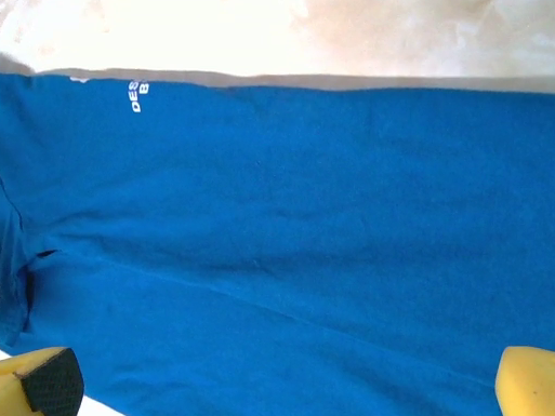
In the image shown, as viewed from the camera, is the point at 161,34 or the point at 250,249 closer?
the point at 250,249

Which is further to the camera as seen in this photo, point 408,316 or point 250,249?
point 250,249

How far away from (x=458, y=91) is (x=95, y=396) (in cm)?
31.1

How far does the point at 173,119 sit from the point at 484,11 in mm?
170

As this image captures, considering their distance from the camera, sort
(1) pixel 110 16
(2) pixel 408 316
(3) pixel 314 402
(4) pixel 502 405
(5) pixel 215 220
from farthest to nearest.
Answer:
(1) pixel 110 16 → (5) pixel 215 220 → (3) pixel 314 402 → (2) pixel 408 316 → (4) pixel 502 405

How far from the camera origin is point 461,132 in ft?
0.575

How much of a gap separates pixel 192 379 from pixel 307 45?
0.674 feet

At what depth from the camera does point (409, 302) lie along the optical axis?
7.50 inches

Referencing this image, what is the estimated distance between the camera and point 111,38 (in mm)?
289

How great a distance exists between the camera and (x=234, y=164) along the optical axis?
0.236 metres

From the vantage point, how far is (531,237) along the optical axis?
16.4 cm

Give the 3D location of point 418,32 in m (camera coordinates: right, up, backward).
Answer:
(0.062, 0.077, -0.185)

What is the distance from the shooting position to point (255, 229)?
0.230 metres

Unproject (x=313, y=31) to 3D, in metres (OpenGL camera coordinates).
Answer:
(0.018, 0.088, -0.211)

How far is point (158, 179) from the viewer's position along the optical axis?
0.868 feet

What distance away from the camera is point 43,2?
32.7cm

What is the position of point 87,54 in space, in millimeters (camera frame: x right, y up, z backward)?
(-136, 109, -304)

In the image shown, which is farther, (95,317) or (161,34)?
(95,317)

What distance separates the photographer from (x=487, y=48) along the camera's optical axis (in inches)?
6.74

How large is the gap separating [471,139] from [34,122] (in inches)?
12.39

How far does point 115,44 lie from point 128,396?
239mm

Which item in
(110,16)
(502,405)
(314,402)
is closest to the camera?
(502,405)

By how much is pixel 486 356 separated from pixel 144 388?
0.215 m
